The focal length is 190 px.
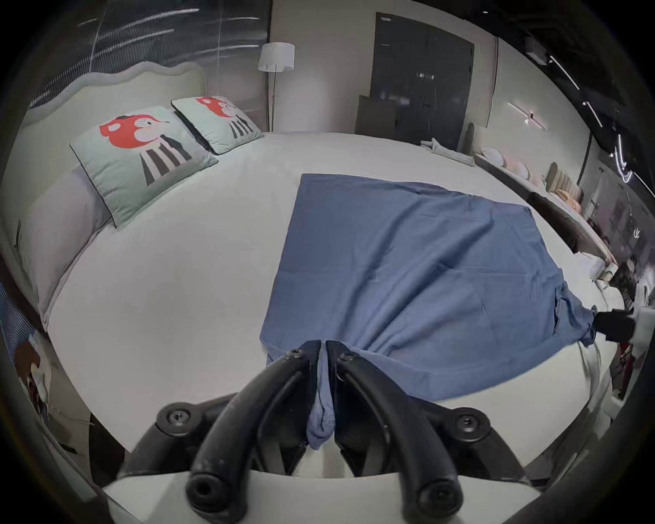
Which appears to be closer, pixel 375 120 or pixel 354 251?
pixel 354 251

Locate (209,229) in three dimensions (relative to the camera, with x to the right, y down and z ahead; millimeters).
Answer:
(-189, -51, 270)

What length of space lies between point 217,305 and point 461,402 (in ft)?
0.85

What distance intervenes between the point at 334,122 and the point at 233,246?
268.2 centimetres

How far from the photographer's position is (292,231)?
10.64 inches

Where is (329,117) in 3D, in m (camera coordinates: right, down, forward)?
(0.019, -1.928, 2.128)

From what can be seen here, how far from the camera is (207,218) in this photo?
294 millimetres

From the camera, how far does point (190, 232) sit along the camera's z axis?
0.865 ft

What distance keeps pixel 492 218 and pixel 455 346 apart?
363 mm

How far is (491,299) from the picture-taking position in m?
0.19

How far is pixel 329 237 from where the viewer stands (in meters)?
0.26

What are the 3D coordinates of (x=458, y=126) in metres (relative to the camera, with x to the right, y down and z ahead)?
(1.941, -2.010, 1.989)

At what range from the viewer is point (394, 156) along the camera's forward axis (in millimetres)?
671

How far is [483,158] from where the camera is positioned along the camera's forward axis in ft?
5.99

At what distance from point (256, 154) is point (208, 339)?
675mm

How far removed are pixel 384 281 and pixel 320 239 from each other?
0.10m

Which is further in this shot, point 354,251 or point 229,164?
point 229,164

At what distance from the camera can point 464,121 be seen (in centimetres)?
190.0

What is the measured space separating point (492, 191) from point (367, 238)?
0.71 meters

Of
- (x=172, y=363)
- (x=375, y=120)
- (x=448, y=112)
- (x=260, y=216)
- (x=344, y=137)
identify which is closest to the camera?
(x=172, y=363)

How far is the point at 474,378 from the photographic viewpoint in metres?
0.13

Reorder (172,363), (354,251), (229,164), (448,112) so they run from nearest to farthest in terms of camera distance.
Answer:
(172,363) → (354,251) → (229,164) → (448,112)

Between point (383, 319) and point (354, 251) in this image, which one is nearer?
point (383, 319)
